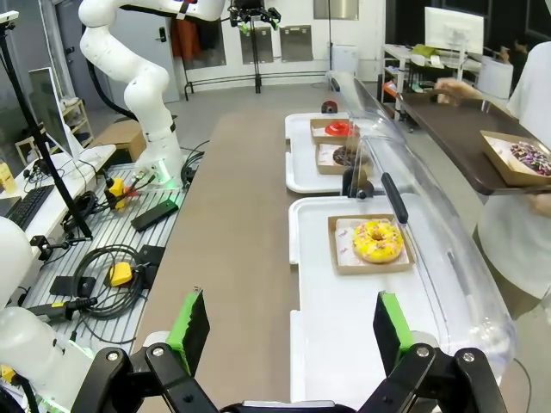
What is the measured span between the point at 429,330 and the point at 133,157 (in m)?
2.513

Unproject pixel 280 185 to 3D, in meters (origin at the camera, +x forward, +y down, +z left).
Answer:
(0.751, -0.069, -0.009)

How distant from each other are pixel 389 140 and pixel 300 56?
13.118 feet

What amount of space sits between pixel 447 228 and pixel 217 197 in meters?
0.526

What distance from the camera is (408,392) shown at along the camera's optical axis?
2.87 inches

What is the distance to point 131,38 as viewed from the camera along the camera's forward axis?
11.123 ft

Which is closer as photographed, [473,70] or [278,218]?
[278,218]

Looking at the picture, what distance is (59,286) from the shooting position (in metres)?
0.704

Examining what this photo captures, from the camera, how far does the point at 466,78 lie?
108.98 inches

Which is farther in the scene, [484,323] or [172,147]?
[172,147]

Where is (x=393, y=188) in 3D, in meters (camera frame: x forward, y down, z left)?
(0.374, -0.032, -0.146)

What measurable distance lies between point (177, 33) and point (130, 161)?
2352 mm

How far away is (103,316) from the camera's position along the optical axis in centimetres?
64.0

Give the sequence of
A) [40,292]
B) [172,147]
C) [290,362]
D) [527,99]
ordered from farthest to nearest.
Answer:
[172,147]
[40,292]
[527,99]
[290,362]

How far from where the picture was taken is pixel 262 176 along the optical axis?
0.789 metres

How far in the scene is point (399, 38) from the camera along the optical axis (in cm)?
356.0

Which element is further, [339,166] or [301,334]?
[339,166]

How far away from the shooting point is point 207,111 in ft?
11.704

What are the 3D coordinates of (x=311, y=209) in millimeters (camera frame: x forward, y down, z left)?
(646, -10, -72)

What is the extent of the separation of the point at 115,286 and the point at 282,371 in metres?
0.520

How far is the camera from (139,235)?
2.844ft

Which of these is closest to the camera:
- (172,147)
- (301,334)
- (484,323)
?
(484,323)

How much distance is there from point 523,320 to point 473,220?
0.788 m
